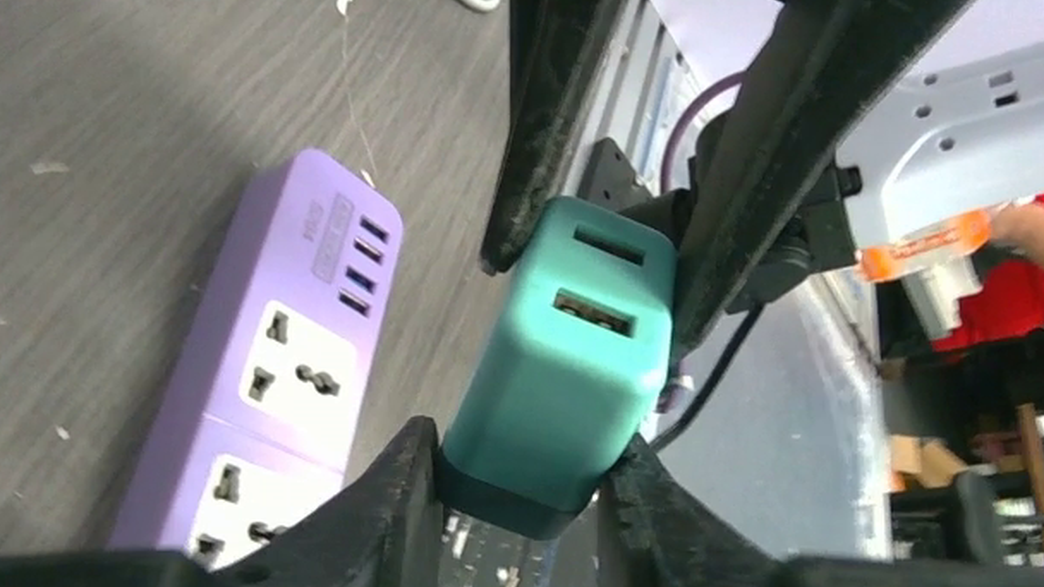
> Which direction, right or left, gets the purple power strip at (311,246) over to the teal USB plug at (570,375)?
[a] left [b] right
[b] right
> Is the purple power strip at (311,246) narrow enough to go between the gripper's fingers at their full opening of 40 millimeters?
[a] Yes [b] No
[b] No
> To get to the purple power strip at (311,246), does the teal USB plug at (570,375) need to travel up or down in the frame?
[a] up [b] down
[a] up
> Is the teal USB plug at (570,375) supposed to come closer to the camera or go farther from the camera to get to the purple power strip at (311,246)?
[a] closer [b] farther
[b] farther
